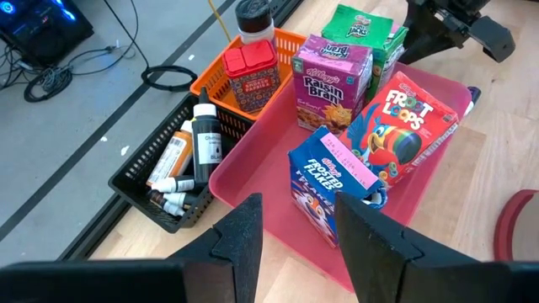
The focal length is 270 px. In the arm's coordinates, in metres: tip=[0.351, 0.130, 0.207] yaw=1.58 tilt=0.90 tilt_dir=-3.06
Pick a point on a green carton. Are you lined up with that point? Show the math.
Green carton: at (360, 24)
Where the gripper would land if it went straight down: (302, 276)
Error right in the picture ≈ 0.076 m
Error up in the picture ≈ 0.221 m
Picture right, in the arm's axes = (cos(yaw), sin(yaw)) = (cos(1.58), sin(1.58)) = (-0.009, 1.000)
Picture up, in the arm's axes = (-sin(yaw), cos(yaw)) = (-1.000, -0.009)
Move = error right × picture right + error up × picture up = 0.076 × (-0.009, 1.000) + 0.221 × (-1.000, -0.009) = (-0.222, 0.074) m
Target = tip + move = (0.351, 0.130) + (-0.222, 0.074) = (0.129, 0.204) m
Distance to move = √((-0.222)² + 0.074²) = 0.234 m
Lined up (within 0.02 m)? 0.234 ≥ 0.02, so no
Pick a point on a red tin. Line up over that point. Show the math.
Red tin: at (252, 75)
Where the gripper would land if it went straight down: (302, 276)
Error right in the picture ≈ -0.048 m
Error up in the picture ≈ 0.220 m
Picture right, in the arm's axes = (cos(yaw), sin(yaw)) = (cos(1.58), sin(1.58)) = (-0.009, 1.000)
Picture up, in the arm's axes = (-sin(yaw), cos(yaw)) = (-1.000, -0.009)
Move = error right × picture right + error up × picture up = -0.048 × (-0.009, 1.000) + 0.220 × (-1.000, -0.009) = (-0.220, -0.050) m
Target = tip + move = (0.351, 0.130) + (-0.220, -0.050) = (0.131, 0.080) m
Distance to move = √((-0.220)² + (-0.050)²) = 0.226 m
Lined up already (within 0.02 m)? 0.226 ≥ 0.02, so no
